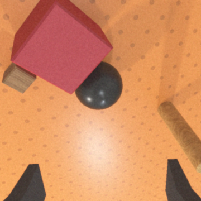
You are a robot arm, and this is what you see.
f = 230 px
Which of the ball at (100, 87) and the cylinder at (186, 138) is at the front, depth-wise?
the ball
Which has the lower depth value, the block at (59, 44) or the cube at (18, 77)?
the block
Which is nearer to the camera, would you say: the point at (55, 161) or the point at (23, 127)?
the point at (23, 127)
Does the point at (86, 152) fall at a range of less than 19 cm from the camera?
no
